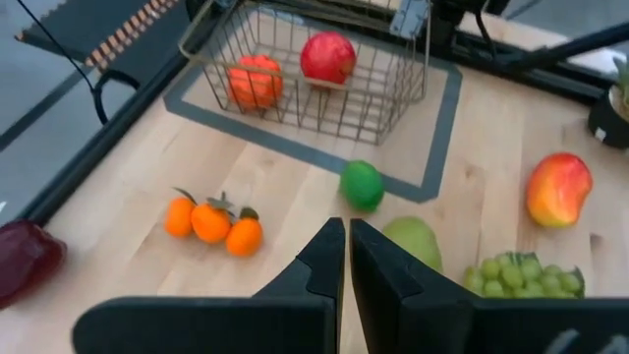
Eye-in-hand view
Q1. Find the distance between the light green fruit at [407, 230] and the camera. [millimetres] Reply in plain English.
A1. In this image, the depth of the light green fruit at [407, 230] is roughly 324 millimetres.

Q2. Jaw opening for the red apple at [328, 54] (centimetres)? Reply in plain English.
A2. The breadth of the red apple at [328, 54] is about 8.1 centimetres.

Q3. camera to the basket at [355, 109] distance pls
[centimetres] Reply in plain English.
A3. Measured from the camera, the basket at [355, 109] is 48.6 centimetres away.

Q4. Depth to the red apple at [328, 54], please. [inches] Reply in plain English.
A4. In camera coordinates, the red apple at [328, 54] has a depth of 17.8 inches.

